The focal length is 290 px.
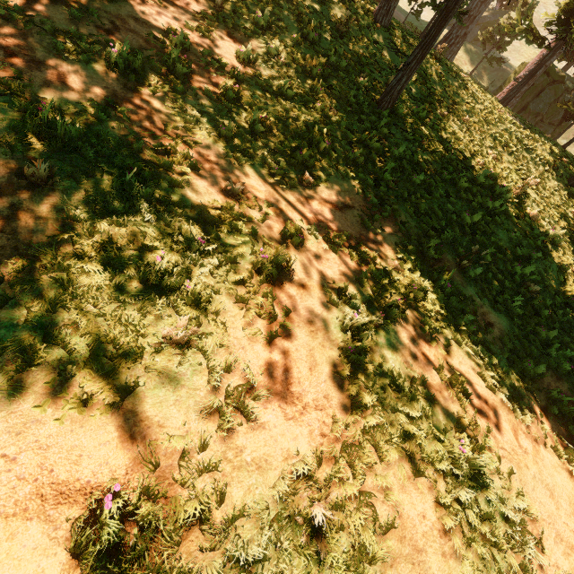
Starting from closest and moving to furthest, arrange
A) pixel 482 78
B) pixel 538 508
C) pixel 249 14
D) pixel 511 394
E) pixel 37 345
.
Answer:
pixel 37 345, pixel 538 508, pixel 511 394, pixel 249 14, pixel 482 78

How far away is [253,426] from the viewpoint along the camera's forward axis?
3361mm

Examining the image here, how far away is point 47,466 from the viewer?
247 cm

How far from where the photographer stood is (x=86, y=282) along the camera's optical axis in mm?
3455

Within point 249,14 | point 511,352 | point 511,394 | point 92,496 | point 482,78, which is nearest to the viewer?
point 92,496

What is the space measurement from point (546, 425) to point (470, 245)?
529 centimetres

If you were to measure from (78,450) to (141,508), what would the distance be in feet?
2.53

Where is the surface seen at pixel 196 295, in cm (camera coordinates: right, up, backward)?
(-125, -12, -397)

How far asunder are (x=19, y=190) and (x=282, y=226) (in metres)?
3.99

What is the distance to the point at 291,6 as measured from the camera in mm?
10727

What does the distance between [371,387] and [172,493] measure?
9.32 feet

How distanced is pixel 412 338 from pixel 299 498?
3.49m

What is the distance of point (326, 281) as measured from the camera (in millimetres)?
5367

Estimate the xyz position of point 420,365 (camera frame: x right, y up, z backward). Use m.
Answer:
(2.38, -1.40, -5.12)

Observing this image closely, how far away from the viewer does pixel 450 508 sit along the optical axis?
148 inches

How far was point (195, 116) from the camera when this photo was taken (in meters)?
6.68

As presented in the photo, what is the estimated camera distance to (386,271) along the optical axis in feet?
20.9

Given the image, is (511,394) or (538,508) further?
(511,394)

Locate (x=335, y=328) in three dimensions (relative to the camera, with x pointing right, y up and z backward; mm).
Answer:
(804, -686, -4719)

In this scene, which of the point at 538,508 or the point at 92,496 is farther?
the point at 538,508

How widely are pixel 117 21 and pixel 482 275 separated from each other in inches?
461

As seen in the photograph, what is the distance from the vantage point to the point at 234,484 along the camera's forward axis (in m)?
2.97
